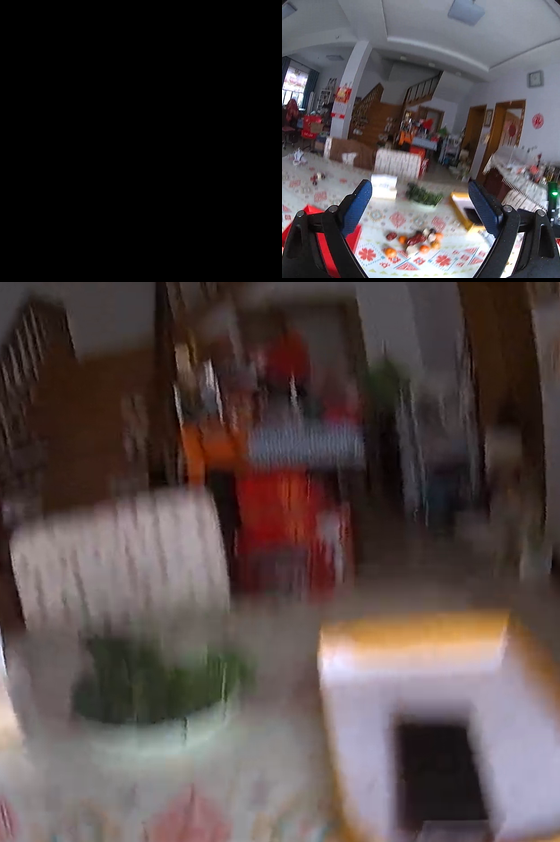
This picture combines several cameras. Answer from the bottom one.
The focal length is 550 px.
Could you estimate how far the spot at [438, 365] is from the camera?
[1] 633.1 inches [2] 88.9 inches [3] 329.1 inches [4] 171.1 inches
[4] 171.1 inches
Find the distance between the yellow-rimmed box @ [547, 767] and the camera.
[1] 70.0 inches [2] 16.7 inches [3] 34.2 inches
[2] 16.7 inches
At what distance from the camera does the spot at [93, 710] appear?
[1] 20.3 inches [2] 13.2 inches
[1] 20.3 inches
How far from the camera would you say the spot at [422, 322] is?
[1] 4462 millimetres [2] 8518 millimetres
[1] 4462 millimetres
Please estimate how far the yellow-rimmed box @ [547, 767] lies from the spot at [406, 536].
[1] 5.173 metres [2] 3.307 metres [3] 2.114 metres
[2] 3.307 metres
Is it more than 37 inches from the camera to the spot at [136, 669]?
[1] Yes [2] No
[2] No
